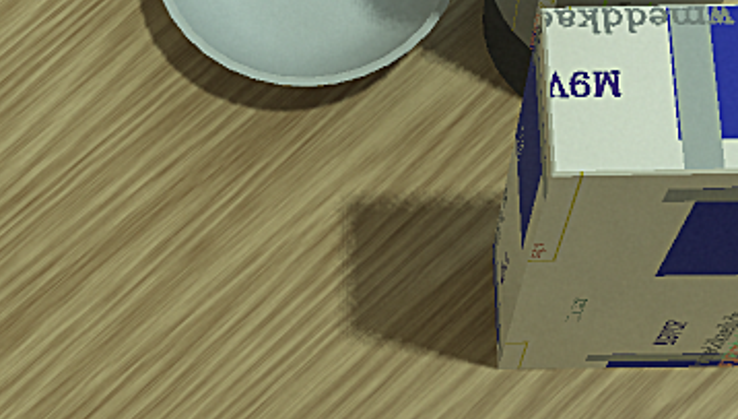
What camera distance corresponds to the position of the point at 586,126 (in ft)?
1.16

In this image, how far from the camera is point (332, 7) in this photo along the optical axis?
55.8 centimetres

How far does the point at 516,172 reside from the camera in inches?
17.18

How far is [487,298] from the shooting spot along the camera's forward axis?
528 millimetres

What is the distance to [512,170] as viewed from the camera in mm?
449
